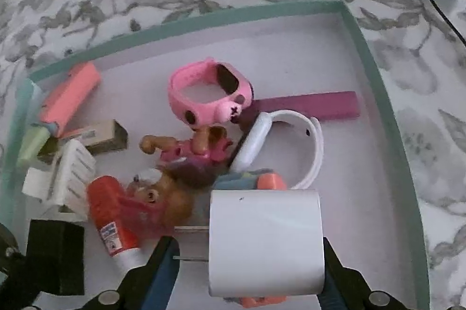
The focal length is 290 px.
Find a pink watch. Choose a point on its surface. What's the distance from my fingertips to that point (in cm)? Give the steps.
Where the fingertips would meet: pixel (242, 246), depth: about 12.9 cm
Pink watch: pixel (205, 71), depth: about 19.4 cm
Ahead = object depth - fingertip depth = 19.4 - 12.9 = 6.5 cm
Right of the fingertips: about -2.5 cm
Down from the fingertips: about -10.3 cm
Distance = sqrt(ahead^2 + right^2 + down^2) = sqrt(6.5^2 + (-2.5)^2 + (-10.3)^2) = 12.4 cm
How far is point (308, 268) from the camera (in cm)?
9.4
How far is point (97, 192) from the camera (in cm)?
17.1
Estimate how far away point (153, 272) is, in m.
0.089
